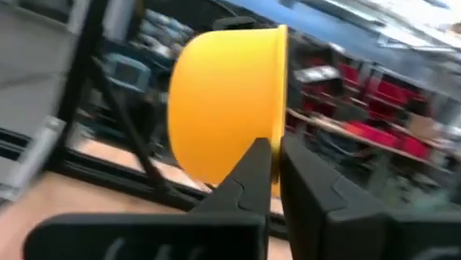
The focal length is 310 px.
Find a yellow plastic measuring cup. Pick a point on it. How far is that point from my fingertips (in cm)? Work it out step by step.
Where the fingertips would meet: pixel (269, 149), depth ≈ 10.9 cm
Yellow plastic measuring cup: pixel (229, 78), depth ≈ 11.4 cm
Forward = object depth - fingertip depth = 11.4 - 10.9 = 0.5 cm
Right of the fingertips ≈ -1.4 cm
Down from the fingertips ≈ -2.6 cm
Total distance = √(forward² + right² + down²) = √(0.5² + (-1.4)² + (-2.6)²) = 3.0 cm
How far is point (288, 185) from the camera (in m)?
0.081
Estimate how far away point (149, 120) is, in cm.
280.0
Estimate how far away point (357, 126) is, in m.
3.320
